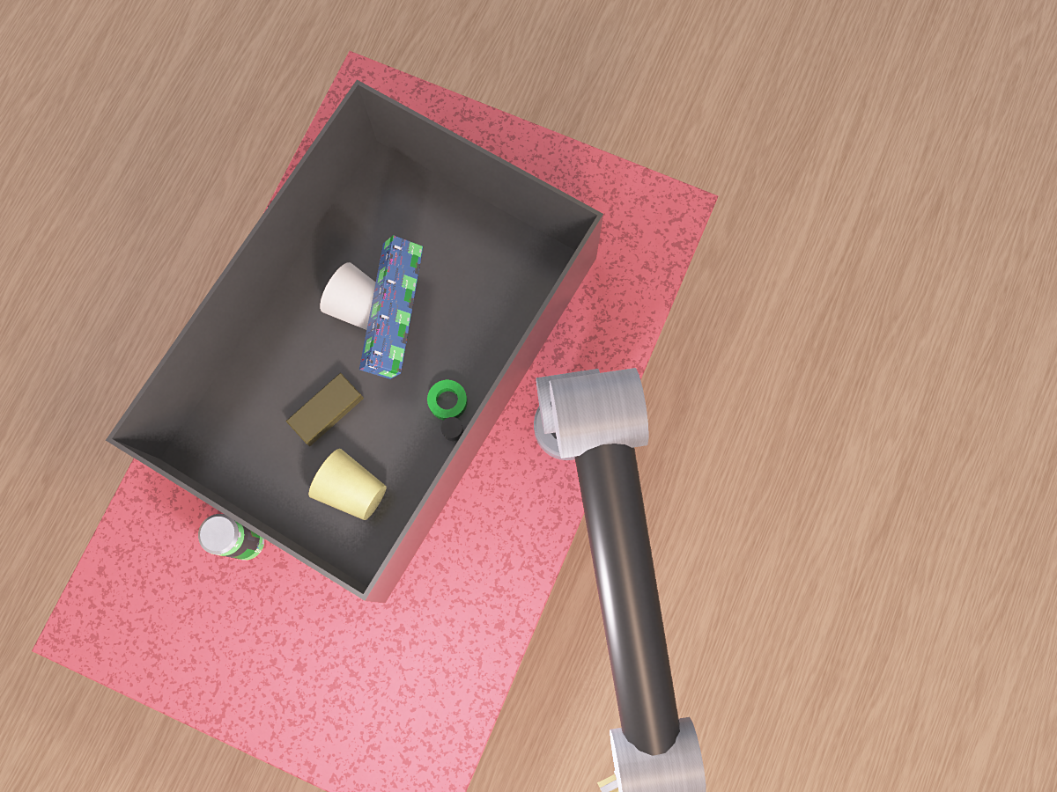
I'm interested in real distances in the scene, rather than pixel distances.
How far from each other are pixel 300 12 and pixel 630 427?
1.804m

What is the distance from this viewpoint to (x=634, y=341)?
4.840 feet

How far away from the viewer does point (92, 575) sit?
55.32 inches

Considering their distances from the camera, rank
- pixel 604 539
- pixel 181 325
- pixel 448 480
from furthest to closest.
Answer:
1. pixel 181 325
2. pixel 448 480
3. pixel 604 539

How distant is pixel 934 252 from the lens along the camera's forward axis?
2158 mm

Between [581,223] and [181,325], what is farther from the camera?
[181,325]

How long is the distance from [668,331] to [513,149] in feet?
2.322

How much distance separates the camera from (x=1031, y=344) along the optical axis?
2.110m

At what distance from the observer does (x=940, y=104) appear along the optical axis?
223.7 cm

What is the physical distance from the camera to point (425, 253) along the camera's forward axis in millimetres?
1506

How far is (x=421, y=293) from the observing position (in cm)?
149.2

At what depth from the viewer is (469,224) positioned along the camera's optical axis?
151.5 centimetres

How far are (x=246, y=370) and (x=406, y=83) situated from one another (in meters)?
0.526

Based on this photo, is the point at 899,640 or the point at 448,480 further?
the point at 899,640

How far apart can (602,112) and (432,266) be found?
919 millimetres

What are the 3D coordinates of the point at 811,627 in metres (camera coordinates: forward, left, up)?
(1.983, -0.570, -0.466)

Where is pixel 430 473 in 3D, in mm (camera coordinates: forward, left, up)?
(1431, 143, -112)
